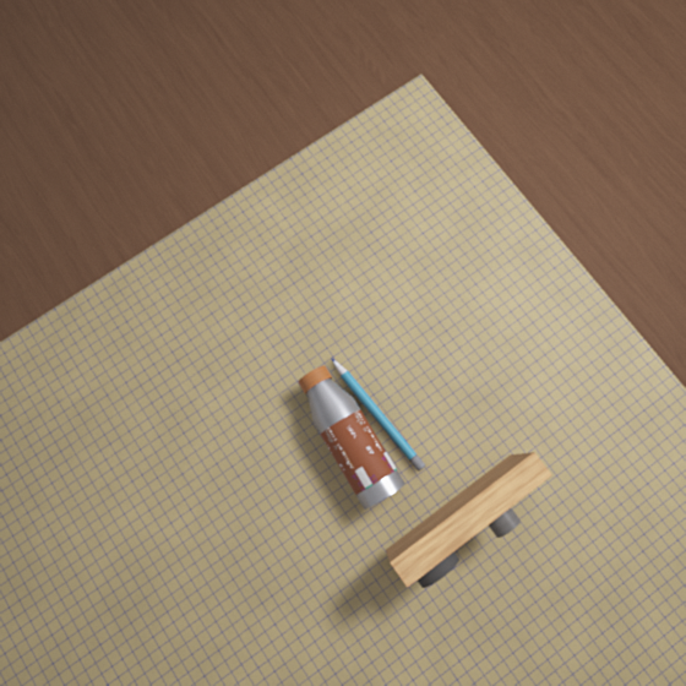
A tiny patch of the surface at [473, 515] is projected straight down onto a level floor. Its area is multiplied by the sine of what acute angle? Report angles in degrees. 90°
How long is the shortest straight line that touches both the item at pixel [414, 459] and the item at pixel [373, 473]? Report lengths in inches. 0.4 inches
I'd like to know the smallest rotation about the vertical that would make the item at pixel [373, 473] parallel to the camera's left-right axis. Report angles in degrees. 59°
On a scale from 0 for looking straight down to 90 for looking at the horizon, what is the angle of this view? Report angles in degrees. 13°
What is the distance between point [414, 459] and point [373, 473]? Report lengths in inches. 2.1 inches
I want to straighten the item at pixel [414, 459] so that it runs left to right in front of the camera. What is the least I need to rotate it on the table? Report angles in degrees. 51°
